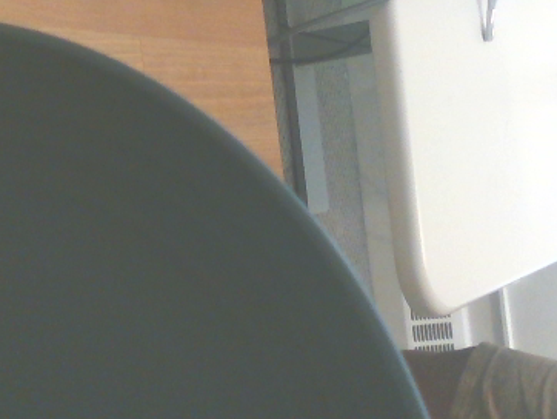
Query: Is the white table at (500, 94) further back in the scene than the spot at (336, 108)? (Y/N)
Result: N
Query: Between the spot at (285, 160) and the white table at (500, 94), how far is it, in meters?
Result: 1.237
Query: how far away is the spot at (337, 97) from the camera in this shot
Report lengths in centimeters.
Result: 220.5
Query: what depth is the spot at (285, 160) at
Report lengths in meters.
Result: 2.047
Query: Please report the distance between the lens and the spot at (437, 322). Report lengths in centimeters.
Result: 233.8
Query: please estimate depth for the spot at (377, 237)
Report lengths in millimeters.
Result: 2244
